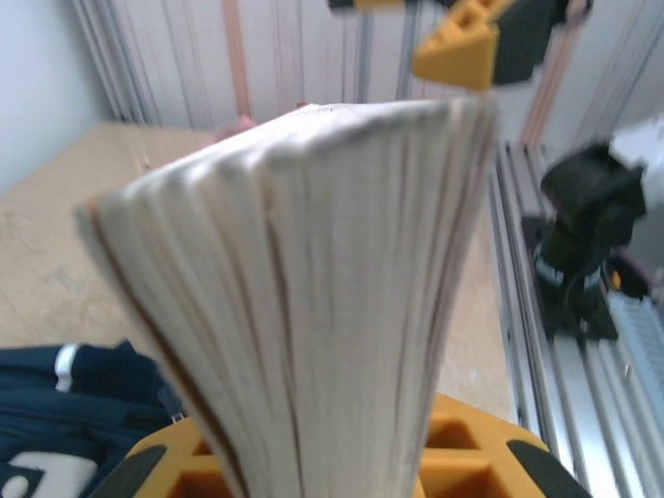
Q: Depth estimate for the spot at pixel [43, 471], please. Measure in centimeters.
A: 27.6
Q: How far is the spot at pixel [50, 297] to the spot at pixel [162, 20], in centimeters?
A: 50.1
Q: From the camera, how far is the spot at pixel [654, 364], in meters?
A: 0.389
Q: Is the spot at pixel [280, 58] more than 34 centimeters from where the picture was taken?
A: Yes.
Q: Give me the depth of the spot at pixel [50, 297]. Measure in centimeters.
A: 45.3
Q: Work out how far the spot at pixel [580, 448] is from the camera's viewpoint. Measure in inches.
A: 13.2
